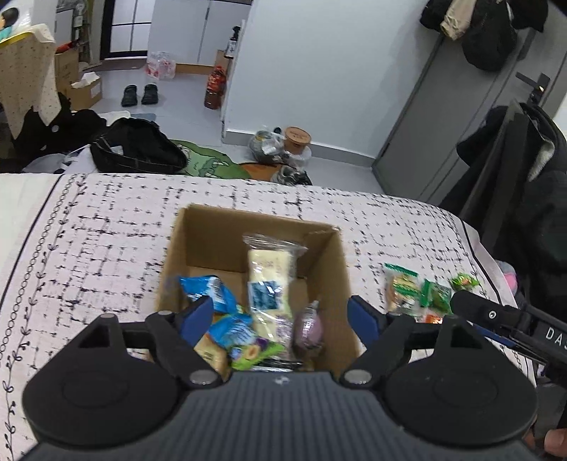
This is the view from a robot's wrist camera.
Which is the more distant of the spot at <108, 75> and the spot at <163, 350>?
spot at <108, 75>
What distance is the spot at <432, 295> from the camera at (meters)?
0.332
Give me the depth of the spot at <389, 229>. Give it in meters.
0.424
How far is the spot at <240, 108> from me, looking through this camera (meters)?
1.212
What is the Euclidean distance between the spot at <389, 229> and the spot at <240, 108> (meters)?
1.085
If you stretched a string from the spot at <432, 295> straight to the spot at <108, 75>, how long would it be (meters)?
2.717
